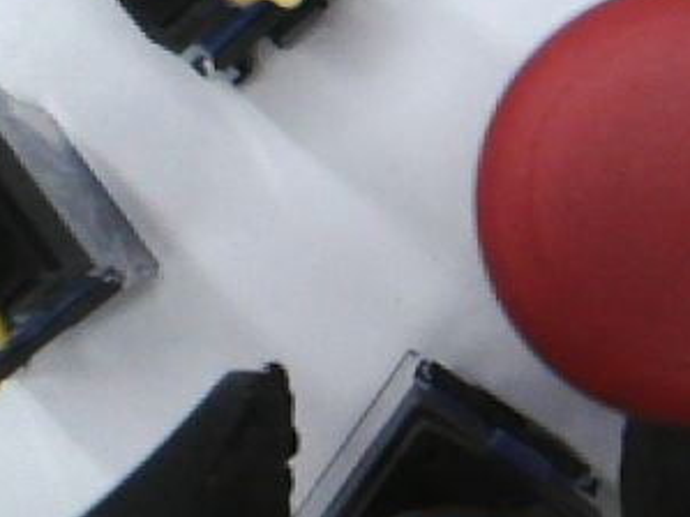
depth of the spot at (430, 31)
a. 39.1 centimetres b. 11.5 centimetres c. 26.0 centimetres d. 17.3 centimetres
d.
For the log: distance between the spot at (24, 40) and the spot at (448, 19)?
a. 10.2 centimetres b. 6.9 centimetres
b.
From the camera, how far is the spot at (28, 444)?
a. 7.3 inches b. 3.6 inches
a.
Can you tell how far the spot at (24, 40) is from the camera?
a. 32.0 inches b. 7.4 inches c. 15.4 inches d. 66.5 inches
b.
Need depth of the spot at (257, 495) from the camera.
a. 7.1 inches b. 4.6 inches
b.
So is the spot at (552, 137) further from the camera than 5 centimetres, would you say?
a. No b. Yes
b.
